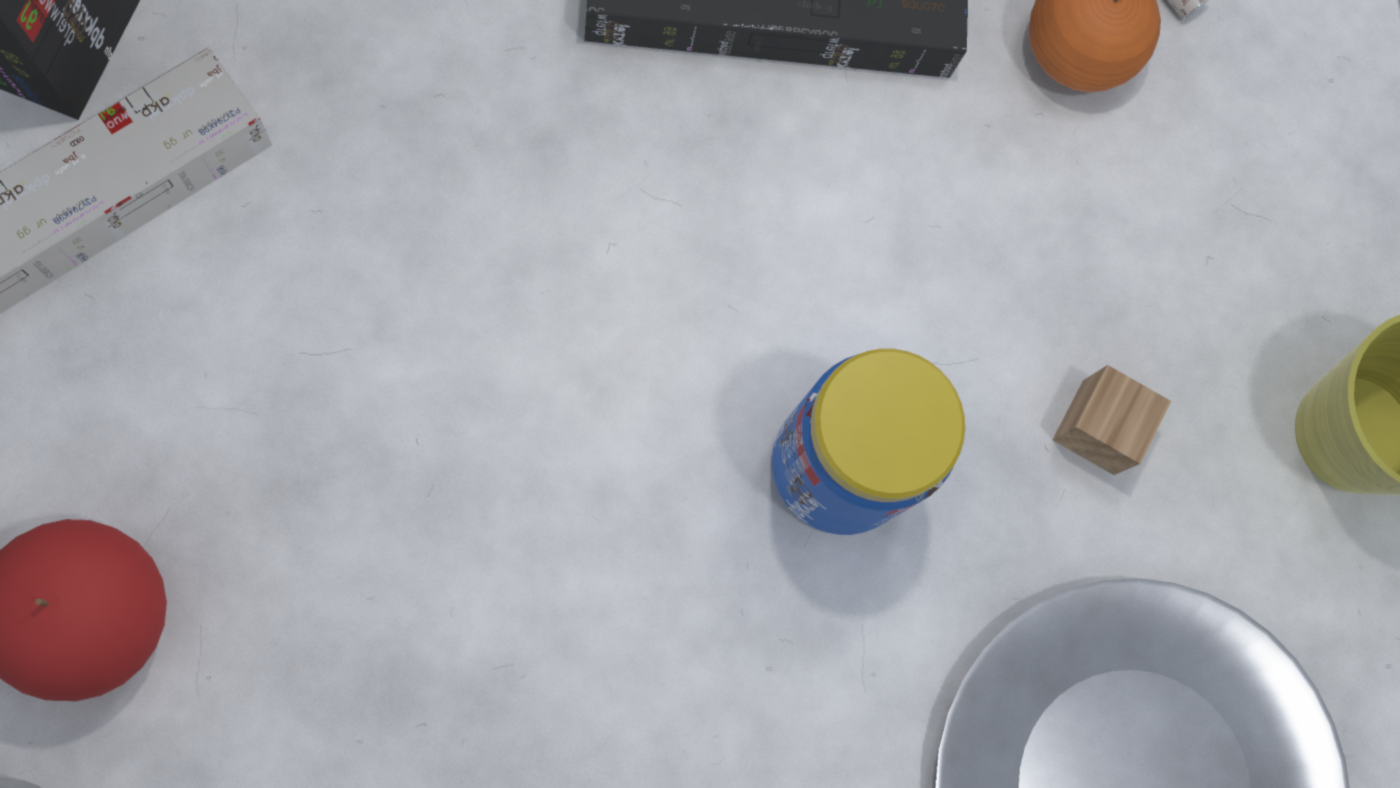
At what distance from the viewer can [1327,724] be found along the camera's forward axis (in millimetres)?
752

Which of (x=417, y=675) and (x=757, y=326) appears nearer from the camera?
(x=417, y=675)

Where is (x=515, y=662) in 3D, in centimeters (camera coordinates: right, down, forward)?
(-8.7, 12.7, 73.6)

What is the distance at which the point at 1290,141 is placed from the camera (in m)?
0.833

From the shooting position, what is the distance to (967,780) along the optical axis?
2.402 feet

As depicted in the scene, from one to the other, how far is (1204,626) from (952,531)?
0.130 metres

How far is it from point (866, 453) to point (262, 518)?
11.45 inches

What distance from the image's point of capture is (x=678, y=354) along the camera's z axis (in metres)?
0.775

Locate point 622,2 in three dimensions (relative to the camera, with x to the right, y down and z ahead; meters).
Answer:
(-0.038, -0.194, 0.773)

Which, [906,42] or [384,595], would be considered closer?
[384,595]

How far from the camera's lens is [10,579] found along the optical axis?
0.654 m

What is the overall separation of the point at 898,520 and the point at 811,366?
88 mm

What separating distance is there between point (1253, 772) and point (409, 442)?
1.440ft

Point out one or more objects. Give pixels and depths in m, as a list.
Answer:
- cube (1112, 420): 0.753 m

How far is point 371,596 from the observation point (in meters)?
0.735

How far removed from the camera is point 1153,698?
0.759 meters

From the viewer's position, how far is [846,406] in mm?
660
